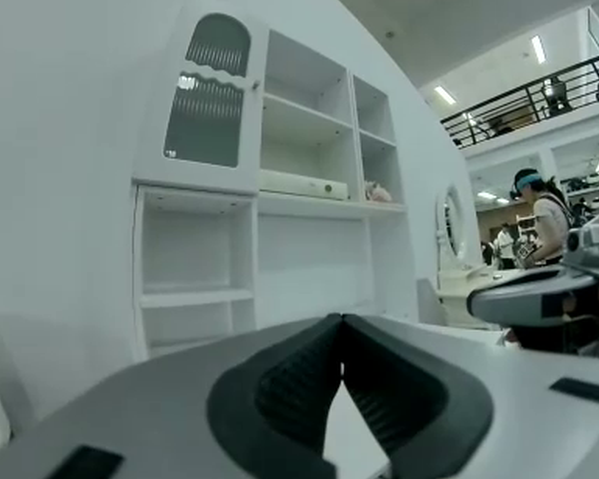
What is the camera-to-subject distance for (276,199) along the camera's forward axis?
649mm

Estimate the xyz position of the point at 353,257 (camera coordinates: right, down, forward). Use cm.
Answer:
(25.3, 8.8, 109.1)

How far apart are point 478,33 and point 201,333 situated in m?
6.03

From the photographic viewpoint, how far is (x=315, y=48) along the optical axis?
748 mm

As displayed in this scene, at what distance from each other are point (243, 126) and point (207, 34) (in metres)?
0.32

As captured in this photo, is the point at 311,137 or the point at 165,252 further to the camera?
the point at 311,137

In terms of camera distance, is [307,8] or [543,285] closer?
[543,285]

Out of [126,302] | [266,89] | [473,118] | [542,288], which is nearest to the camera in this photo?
[542,288]

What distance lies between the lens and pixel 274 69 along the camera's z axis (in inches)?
33.05

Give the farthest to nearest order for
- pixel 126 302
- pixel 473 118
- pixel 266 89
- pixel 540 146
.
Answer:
pixel 473 118, pixel 540 146, pixel 266 89, pixel 126 302

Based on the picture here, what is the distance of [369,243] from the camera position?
1.15 m

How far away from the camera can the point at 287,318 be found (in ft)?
2.92

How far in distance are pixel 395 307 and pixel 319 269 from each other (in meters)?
0.41

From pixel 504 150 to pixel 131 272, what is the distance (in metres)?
4.81

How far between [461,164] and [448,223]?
1.04 metres

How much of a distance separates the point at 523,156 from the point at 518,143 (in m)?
0.24

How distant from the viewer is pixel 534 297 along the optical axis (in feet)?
0.41

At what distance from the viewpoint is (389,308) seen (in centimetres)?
106.9

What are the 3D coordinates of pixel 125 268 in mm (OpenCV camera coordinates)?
(-364, 70, 453)

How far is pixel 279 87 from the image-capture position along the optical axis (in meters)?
0.91

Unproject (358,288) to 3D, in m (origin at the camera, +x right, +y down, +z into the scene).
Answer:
(0.273, 0.237, 1.091)

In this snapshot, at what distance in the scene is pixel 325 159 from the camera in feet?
3.12

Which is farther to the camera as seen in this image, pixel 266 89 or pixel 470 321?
pixel 470 321
